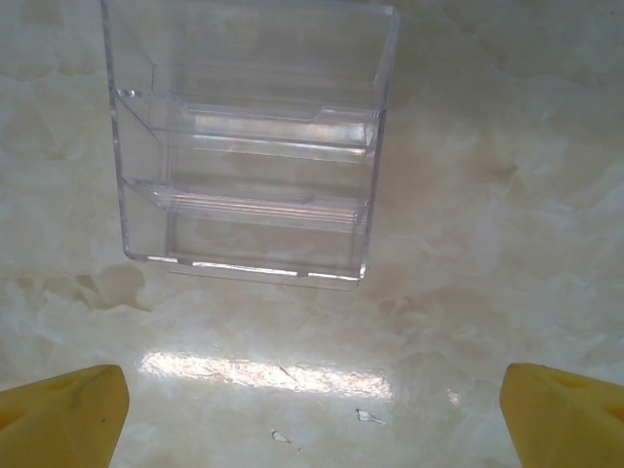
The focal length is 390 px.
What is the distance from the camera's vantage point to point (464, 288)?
8.06 inches

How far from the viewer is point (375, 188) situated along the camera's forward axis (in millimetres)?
198

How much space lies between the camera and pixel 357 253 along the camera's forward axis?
20.5cm

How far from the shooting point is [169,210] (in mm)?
206

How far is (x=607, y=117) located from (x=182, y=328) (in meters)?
0.247

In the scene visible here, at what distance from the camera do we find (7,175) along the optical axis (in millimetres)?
207

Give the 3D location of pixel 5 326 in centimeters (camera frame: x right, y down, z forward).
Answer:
(-18.0, 5.2, 22.2)

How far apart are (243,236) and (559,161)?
166mm

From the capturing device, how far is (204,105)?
7.70 inches

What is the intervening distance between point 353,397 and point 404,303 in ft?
0.204

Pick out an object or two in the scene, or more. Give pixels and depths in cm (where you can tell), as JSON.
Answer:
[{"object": "tabletop", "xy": [487, 245], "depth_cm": 20.0}, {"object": "clear plastic tray", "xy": [249, 146]}]

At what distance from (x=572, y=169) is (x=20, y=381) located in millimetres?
331

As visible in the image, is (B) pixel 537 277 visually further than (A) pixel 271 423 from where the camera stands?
No

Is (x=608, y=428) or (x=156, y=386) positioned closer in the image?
(x=608, y=428)

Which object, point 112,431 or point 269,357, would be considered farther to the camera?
point 269,357

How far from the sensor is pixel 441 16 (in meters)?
0.183

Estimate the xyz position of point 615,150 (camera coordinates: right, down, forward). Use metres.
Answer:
(0.151, -0.044, 0.189)

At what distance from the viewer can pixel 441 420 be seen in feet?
0.715
